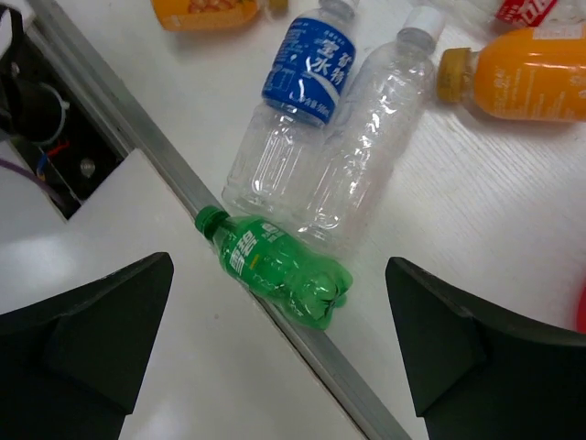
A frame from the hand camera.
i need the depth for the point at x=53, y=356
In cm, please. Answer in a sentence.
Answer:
The point at x=53, y=356 sits 7.7 centimeters from the camera.
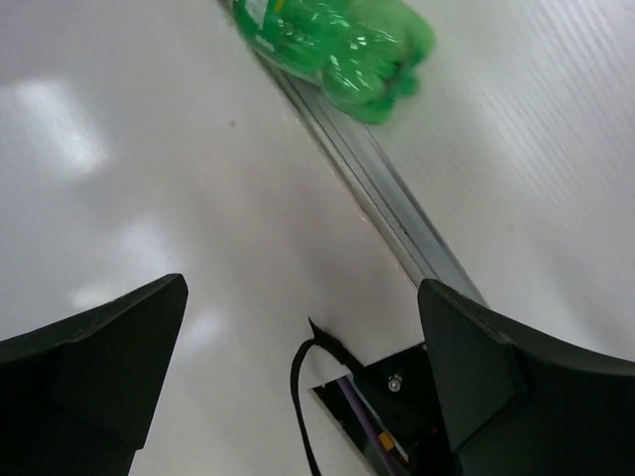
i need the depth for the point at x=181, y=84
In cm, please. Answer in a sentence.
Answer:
The point at x=181, y=84 sits 29.3 centimeters from the camera.
